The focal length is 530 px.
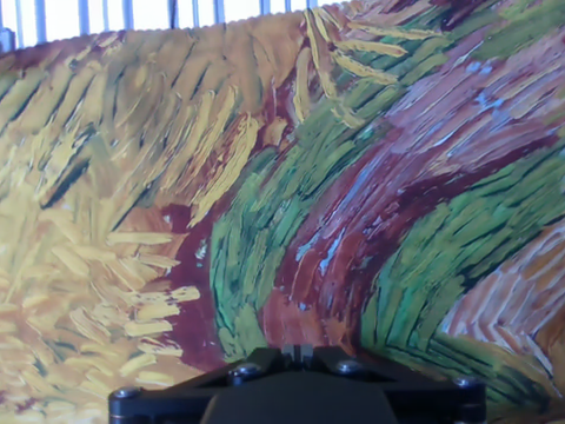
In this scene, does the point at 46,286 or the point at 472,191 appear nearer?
the point at 472,191

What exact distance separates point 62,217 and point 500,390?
393 millimetres

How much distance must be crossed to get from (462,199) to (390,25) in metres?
0.155

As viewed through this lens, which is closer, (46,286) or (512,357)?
(512,357)

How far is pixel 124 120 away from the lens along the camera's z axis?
463 millimetres

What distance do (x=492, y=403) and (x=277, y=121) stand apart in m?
0.290

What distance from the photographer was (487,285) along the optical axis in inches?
16.80

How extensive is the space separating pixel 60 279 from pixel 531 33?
0.443 meters

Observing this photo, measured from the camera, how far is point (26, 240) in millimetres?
473

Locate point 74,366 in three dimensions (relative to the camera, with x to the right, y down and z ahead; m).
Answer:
(-0.178, 0.133, 0.470)

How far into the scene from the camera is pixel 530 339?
1.384 feet

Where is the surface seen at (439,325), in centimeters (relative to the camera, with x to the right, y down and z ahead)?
(12.9, 9.3, 43.2)

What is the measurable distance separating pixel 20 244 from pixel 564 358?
1.519 ft

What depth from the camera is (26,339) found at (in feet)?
1.551

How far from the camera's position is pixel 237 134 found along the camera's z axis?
17.82 inches

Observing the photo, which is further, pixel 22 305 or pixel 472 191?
pixel 22 305

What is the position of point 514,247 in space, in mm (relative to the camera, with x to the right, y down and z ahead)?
(188, 29, 423)

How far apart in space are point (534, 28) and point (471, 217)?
0.523ft

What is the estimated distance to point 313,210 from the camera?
44.7 cm

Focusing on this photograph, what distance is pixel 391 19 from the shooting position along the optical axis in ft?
1.427

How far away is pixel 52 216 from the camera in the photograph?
0.471m
